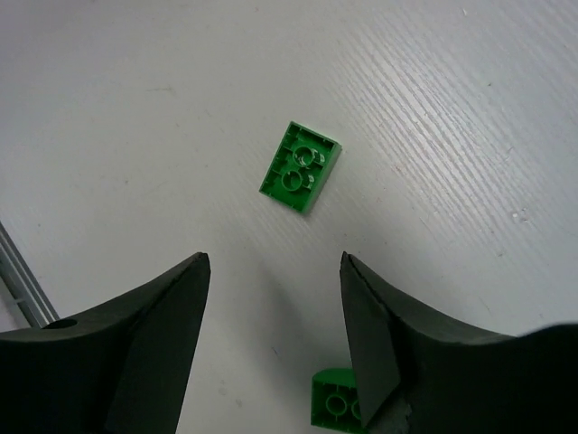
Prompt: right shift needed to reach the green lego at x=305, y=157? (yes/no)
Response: Yes

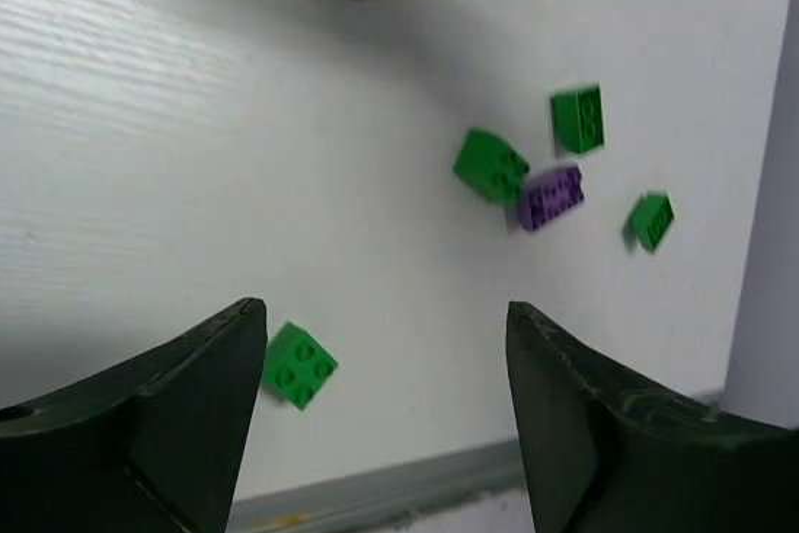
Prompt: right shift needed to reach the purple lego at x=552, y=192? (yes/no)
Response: Yes

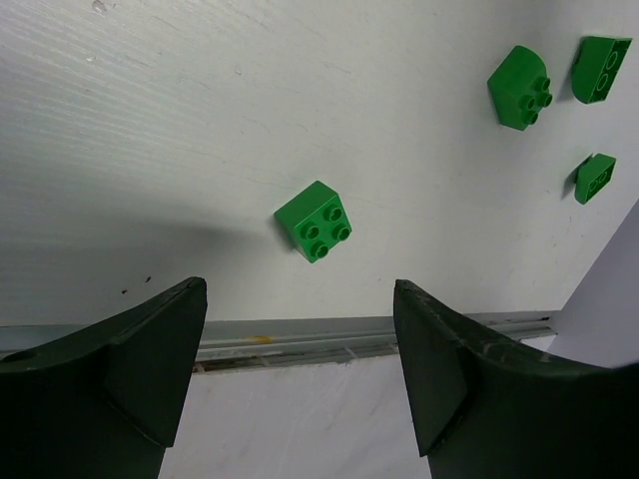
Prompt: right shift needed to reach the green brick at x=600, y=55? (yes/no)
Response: Yes

